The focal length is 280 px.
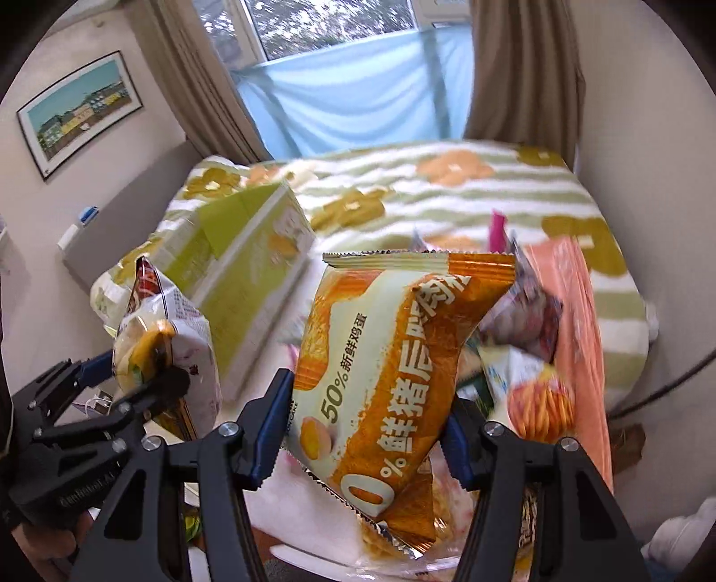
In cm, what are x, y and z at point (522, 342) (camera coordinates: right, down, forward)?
(14.1, 3.1, 20.2)

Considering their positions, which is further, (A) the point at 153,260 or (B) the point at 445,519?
(A) the point at 153,260

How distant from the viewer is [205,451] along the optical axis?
0.06 metres

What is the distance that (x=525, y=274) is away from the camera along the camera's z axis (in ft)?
0.66

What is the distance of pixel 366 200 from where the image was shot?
0.77 meters

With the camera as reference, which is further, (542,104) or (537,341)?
(542,104)

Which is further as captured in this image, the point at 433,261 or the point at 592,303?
the point at 592,303

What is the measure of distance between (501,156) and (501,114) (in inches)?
10.96

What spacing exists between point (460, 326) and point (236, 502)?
8.3 cm

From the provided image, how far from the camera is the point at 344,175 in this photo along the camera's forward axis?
92.0cm

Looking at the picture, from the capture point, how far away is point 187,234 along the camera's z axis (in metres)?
0.40

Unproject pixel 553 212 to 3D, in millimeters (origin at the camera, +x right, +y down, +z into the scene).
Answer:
(505, -238, 543)

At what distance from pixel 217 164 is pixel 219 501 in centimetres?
146.3

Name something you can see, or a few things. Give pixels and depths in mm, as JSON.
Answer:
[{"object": "orange cloth", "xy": [577, 314], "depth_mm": 207}, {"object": "flowered blanket", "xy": [447, 187], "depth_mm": 718}, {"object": "grey bag", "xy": [528, 314], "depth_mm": 189}]

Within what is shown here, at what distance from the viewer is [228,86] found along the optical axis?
0.93 m

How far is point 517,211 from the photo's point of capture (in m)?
0.58

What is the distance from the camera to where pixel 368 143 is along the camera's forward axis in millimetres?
1222

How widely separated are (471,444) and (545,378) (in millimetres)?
120
